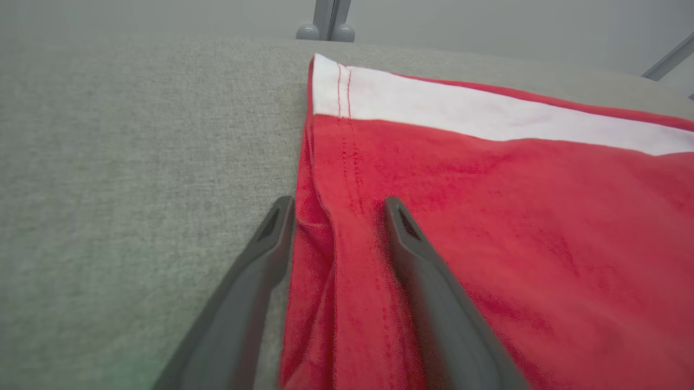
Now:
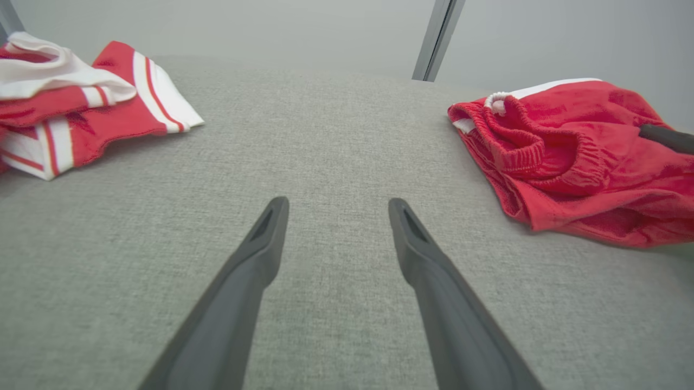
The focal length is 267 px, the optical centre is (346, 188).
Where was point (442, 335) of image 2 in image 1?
on the gripper
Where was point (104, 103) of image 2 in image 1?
out of view
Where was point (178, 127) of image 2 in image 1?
out of view
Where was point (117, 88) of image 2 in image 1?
out of view
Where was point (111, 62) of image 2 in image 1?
out of view
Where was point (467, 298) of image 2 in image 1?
on the gripper
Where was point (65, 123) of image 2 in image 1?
out of view
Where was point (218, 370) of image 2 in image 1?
on the gripper
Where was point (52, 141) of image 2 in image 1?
out of view
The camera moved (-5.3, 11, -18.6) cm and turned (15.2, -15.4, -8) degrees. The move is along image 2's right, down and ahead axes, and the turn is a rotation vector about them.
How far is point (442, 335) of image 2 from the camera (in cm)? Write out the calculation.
Same point in image 1: it moves with the camera, so can't triangulate
Depth by eye: about 6.0 cm
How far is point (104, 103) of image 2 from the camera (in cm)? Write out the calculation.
Same point in image 1: out of view, so can't triangulate
Depth by eye: about 18.2 cm
